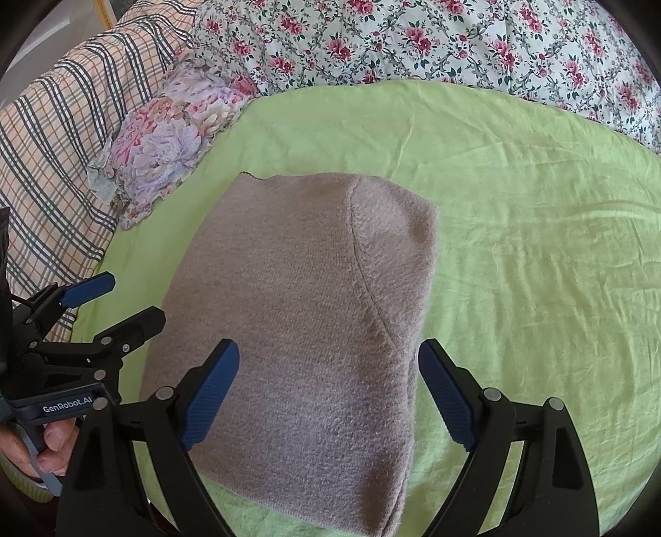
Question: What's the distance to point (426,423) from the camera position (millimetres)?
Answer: roughly 145 millimetres

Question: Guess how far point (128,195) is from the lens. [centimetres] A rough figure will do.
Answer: roughly 42 centimetres

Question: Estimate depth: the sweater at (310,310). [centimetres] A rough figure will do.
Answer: roughly 16 centimetres

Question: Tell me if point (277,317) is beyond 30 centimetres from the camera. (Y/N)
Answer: N

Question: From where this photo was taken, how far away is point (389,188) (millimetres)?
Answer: roughly 221 millimetres

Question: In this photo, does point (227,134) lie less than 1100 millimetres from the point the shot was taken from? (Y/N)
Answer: Y

